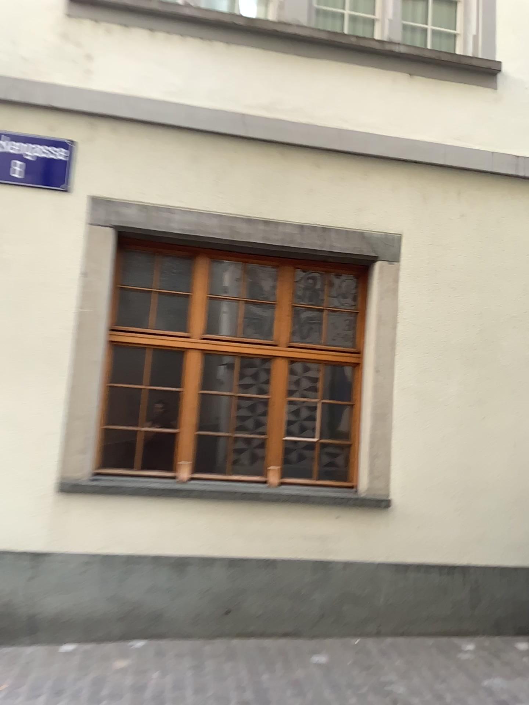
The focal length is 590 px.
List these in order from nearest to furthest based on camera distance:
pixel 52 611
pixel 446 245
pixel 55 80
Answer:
pixel 52 611 → pixel 55 80 → pixel 446 245

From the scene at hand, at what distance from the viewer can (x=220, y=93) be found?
4582mm

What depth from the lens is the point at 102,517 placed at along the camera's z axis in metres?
4.14

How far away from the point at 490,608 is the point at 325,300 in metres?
2.71

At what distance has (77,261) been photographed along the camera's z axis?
4.30m

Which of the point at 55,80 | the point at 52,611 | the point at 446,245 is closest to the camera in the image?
the point at 52,611

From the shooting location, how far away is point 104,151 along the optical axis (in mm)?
4422

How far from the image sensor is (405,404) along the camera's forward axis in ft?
15.1

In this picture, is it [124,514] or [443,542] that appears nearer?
[124,514]

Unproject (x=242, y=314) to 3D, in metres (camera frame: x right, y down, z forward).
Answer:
(-0.19, -0.29, 4.73)

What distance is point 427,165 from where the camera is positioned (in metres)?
4.89

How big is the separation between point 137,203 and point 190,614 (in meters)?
2.98

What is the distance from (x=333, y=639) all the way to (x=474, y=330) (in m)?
2.59

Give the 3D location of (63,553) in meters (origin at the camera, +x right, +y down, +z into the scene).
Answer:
(-1.39, 1.39, 4.06)

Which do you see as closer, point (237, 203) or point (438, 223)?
point (237, 203)

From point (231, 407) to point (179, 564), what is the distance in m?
1.21

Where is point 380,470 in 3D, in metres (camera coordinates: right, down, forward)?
(0.88, 0.93, 4.56)

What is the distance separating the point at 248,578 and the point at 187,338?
6.02ft

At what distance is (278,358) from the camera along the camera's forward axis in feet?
15.5

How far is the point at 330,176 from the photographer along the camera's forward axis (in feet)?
15.5

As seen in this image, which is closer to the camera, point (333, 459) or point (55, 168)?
point (55, 168)

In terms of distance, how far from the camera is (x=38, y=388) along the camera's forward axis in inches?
164

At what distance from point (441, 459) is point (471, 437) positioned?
1.01ft
